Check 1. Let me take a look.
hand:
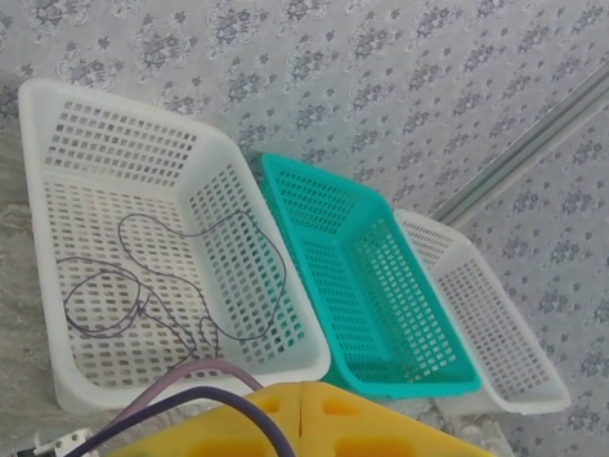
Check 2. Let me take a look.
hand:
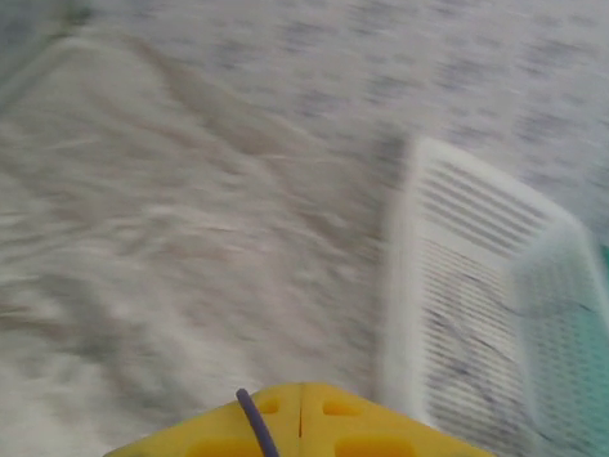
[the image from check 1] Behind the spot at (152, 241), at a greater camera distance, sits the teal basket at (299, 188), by 161 mm.
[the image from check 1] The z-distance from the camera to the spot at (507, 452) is 783 mm.
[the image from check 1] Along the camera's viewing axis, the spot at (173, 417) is 472 mm out.
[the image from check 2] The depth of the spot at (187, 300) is 437 mm.
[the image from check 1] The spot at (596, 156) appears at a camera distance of 852 mm.
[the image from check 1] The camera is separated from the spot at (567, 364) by 828 mm.
